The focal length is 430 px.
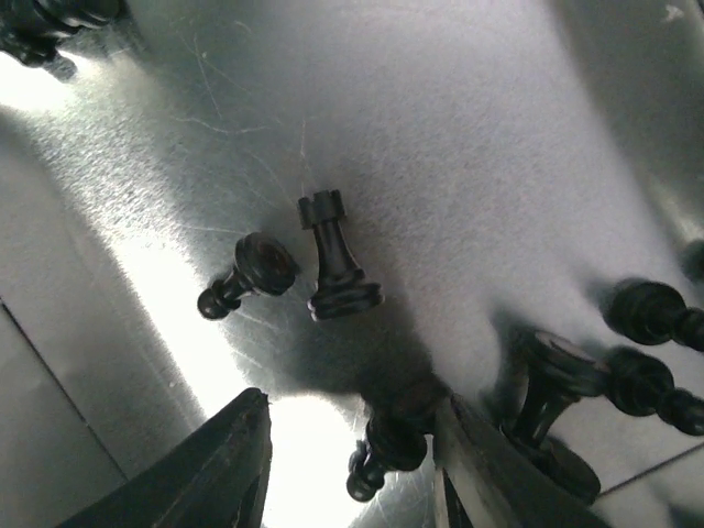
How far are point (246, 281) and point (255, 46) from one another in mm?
56

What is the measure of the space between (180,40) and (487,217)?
0.086 m

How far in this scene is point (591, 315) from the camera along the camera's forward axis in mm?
110

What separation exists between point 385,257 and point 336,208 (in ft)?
0.069

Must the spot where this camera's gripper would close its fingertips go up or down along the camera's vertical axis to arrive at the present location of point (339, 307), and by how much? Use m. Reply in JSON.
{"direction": "up", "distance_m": 0.023}

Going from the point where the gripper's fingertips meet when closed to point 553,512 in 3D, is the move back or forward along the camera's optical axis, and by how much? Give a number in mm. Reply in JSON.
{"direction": "back", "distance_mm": 45}

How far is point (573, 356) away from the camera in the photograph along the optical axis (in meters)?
0.096

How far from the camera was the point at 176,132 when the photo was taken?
0.106 meters

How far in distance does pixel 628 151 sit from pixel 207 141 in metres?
0.103

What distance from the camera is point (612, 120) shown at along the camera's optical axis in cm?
10.2

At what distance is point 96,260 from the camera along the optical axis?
11.0 cm

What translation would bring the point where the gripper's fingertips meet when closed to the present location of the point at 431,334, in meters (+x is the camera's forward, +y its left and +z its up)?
(0.016, -0.019, 0.014)

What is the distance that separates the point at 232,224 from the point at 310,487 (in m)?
0.074

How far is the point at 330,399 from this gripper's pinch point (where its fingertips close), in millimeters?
21

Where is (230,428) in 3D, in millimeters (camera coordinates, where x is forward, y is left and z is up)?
(69, 20, -27)

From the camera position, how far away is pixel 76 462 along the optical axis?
12.0 centimetres

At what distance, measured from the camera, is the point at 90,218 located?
0.357 feet

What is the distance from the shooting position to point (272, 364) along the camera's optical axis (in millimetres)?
114

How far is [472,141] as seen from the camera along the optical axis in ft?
0.344

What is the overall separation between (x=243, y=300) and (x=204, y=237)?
19 millimetres

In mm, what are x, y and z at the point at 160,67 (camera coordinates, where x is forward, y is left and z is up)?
(104, 47, 47)

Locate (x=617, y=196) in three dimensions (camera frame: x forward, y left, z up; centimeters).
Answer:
(10.5, -6.5, 1.6)
